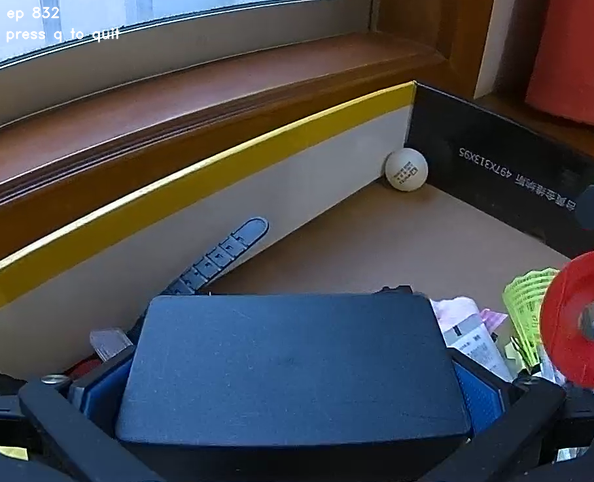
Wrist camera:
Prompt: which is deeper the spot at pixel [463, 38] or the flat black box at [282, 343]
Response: The spot at pixel [463, 38]

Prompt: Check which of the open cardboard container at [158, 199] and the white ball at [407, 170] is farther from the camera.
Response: The white ball

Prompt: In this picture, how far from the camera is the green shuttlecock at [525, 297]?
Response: Around 29.6 cm

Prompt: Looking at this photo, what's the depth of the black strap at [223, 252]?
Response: Around 28.1 cm

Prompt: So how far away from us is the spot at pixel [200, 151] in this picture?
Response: Around 36.1 cm

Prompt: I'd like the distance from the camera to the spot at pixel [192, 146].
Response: Around 35.5 cm

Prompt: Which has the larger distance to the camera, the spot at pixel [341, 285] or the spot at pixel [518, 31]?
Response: The spot at pixel [518, 31]

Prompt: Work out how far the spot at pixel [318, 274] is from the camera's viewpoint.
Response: Around 35.8 cm

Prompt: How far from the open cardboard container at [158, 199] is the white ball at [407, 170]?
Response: Around 24.1 cm

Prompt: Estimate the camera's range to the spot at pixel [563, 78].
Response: Around 57.8 cm

